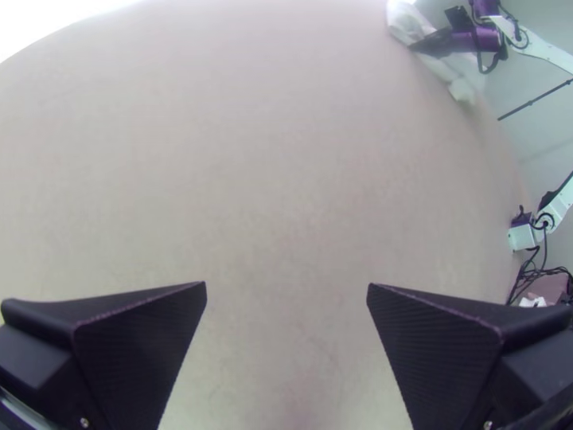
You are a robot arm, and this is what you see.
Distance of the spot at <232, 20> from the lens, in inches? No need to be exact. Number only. 12
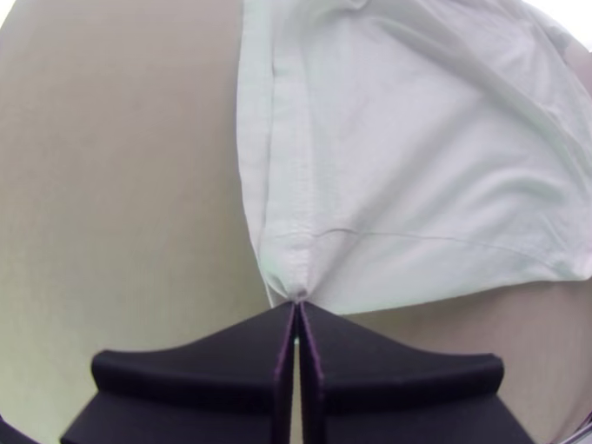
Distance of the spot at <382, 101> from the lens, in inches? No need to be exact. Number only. 8
